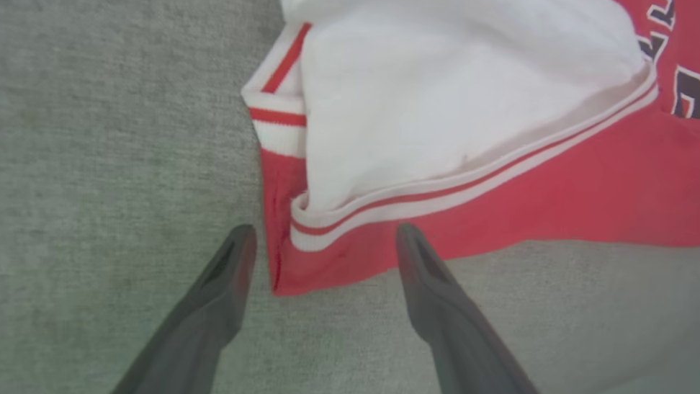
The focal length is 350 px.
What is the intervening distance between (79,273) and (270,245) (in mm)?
53

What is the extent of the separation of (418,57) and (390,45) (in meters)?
0.011

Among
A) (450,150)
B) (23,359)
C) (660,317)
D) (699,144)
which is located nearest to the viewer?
(23,359)

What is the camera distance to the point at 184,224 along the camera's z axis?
0.103 m

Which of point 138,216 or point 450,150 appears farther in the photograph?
point 450,150

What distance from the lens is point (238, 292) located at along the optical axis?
0.082 metres

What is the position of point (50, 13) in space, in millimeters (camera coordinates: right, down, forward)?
(-76, -47, 86)

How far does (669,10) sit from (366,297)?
9.00 inches

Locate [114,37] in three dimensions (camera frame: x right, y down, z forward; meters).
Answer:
(-0.063, -0.043, 0.092)

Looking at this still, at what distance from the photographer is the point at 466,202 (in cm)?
13.9

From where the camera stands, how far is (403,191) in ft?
0.408

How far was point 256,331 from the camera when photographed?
118 millimetres

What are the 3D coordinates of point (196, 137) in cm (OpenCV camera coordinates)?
(-4.4, -1.8, 10.2)

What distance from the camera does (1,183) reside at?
0.084 m

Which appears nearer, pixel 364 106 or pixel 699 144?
pixel 364 106

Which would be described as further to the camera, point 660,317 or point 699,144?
point 660,317

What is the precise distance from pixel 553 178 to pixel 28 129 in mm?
189

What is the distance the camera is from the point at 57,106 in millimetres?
88

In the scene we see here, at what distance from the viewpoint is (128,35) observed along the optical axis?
0.093m

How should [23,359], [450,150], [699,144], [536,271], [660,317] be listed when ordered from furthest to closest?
[660,317], [699,144], [536,271], [450,150], [23,359]

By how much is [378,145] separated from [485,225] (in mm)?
64

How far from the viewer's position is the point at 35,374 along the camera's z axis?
92 mm

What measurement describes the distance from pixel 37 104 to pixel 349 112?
0.084 meters
